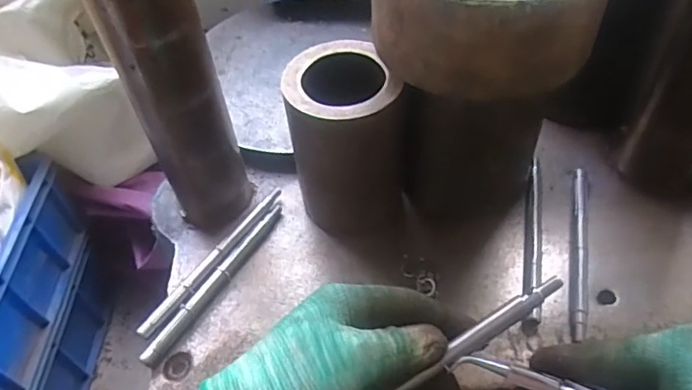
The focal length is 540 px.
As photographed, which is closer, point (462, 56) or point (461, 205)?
point (462, 56)

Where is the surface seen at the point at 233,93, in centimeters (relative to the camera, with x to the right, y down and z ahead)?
(-11.6, -10.4, 55.2)

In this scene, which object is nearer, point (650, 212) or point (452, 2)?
point (452, 2)

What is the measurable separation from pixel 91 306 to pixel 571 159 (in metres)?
0.732

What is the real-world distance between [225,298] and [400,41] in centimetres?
23.9

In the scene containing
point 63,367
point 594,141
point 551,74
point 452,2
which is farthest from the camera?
point 63,367

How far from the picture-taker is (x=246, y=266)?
442 mm

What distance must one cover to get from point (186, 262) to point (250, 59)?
9.99 inches

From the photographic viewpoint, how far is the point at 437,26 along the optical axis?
0.985 feet

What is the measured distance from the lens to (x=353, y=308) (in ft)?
0.975

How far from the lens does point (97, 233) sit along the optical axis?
845 mm

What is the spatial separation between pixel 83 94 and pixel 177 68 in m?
0.451

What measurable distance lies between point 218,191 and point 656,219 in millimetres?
369

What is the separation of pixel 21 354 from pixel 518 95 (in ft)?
2.256

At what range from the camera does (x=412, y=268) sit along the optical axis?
1.424ft

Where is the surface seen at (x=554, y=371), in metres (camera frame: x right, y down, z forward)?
(0.115, 0.097, 0.296)

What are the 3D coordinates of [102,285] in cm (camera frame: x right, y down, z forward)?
(-39.0, 14.5, 86.3)

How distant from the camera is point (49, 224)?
0.749 m

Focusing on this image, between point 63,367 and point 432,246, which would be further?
point 63,367

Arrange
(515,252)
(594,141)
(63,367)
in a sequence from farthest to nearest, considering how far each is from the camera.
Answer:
1. (63,367)
2. (594,141)
3. (515,252)

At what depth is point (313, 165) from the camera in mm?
413

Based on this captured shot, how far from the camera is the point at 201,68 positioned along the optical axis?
14.64 inches

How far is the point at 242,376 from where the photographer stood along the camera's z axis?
264 mm
